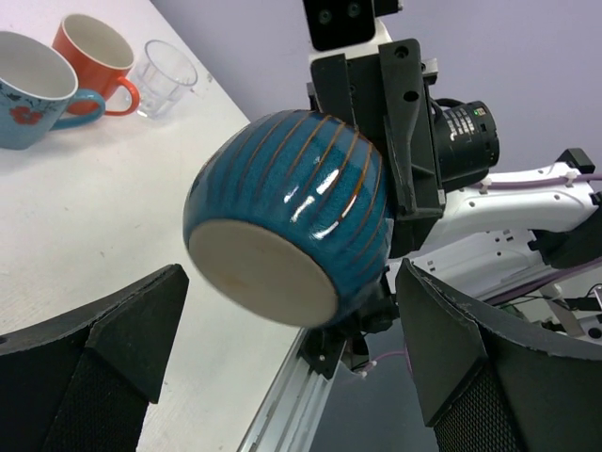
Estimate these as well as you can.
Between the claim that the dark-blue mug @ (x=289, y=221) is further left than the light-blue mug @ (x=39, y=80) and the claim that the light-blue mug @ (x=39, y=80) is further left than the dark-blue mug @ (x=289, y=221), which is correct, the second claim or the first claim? The second claim.
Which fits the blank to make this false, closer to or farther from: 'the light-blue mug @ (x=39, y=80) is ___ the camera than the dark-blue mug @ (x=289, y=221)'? Closer to.
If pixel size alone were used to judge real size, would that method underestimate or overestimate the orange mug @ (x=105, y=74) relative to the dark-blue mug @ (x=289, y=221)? Underestimate.
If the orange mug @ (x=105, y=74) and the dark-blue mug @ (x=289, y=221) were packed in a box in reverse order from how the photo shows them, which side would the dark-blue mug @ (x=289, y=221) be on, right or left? Left.
